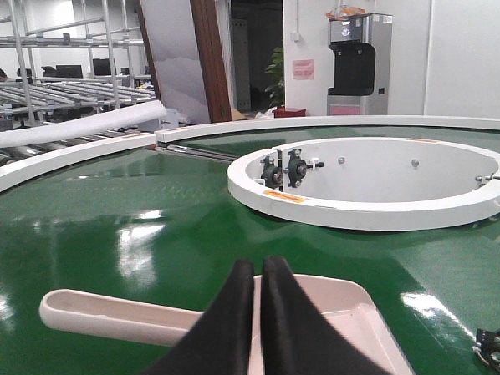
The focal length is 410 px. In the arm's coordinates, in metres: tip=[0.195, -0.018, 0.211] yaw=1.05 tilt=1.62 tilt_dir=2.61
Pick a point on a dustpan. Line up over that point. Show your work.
Dustpan: pixel (343, 310)
Where the gripper would land: (256, 283)
Offset right in the picture ≈ 0.085 m
Offset up in the picture ≈ 0.255 m, ignoring height (the point only appears below the landing spot because of the viewpoint)
Picture right, in the arm's axes = (cos(yaw), sin(yaw)) = (cos(1.05), sin(1.05)) = (0.498, 0.867)
Picture up, in the arm's axes = (-sin(yaw), cos(yaw)) = (-0.867, 0.498)
Move = offset right * picture right + offset up * picture up = 0.085 * (0.498, 0.867) + 0.255 * (-0.867, 0.498) = (-0.179, 0.201) m
Goal = tip + move = (0.195, -0.018) + (-0.179, 0.201) = (0.016, 0.183) m
Distance to move = sqrt((-0.179)^2 + 0.201^2) = 0.269 m
Lined up to begin with (within 0.02 m)? 0.269 >= 0.02, so no
